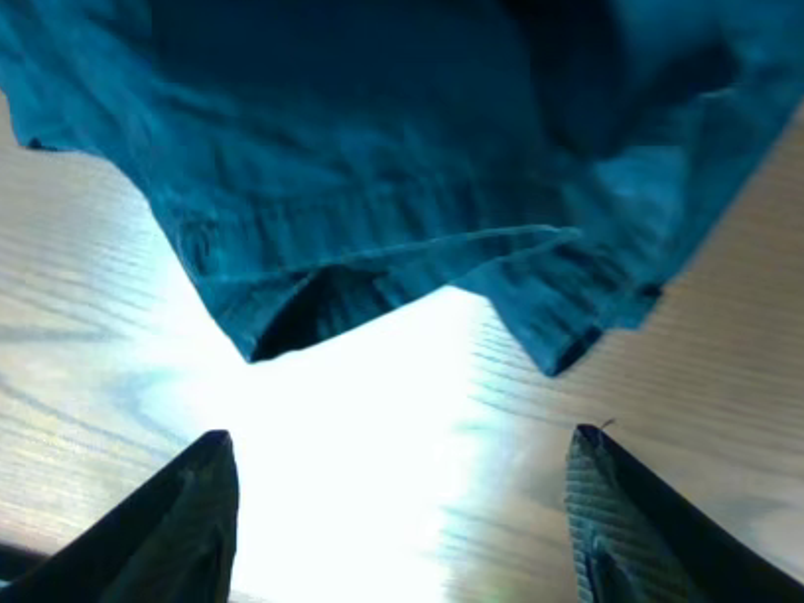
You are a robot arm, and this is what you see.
1. Aligning with the dark cloth located at <424, 91>. Lateral correction? Vertical correction in cm? Roughly is fine. Write numbers in words.
right: one centimetre, up: four centimetres
2. If the hand keeps moving straight where it points, how far until the fingertips are level with the dark cloth located at <424, 91> in cm? Roughly is fine. Write numbers in words.
eight centimetres
